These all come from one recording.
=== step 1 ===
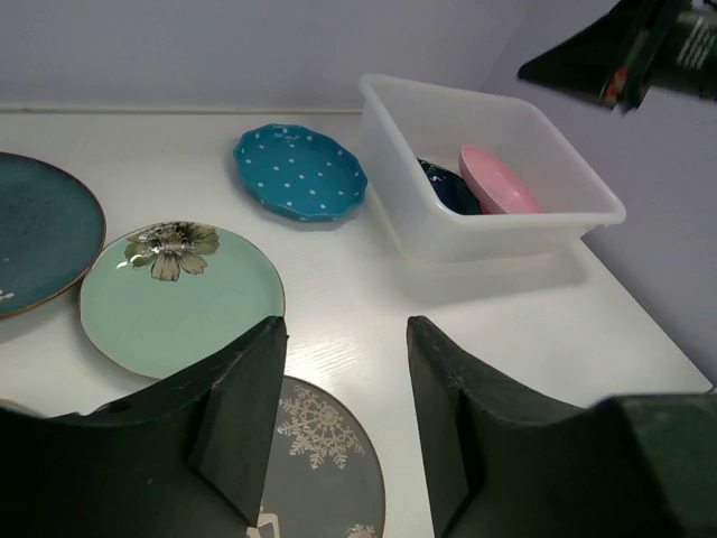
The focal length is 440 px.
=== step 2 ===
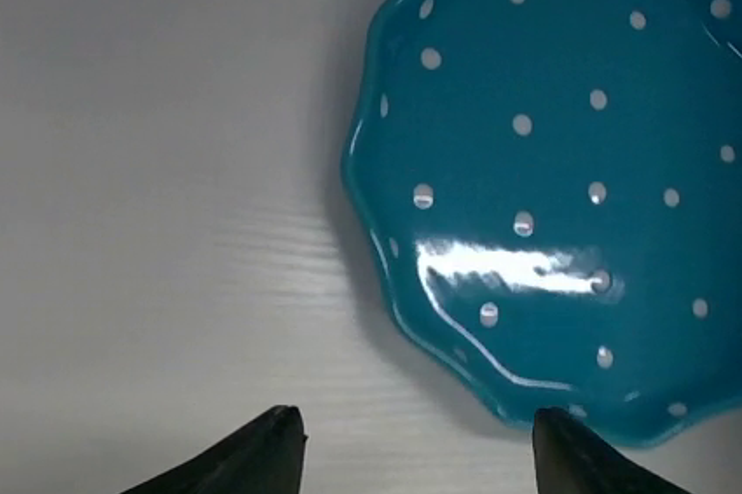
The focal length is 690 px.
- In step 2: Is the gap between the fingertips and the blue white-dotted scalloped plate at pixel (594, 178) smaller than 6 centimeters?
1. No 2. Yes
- 1. No
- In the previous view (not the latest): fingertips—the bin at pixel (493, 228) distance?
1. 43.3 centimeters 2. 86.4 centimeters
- 1. 43.3 centimeters
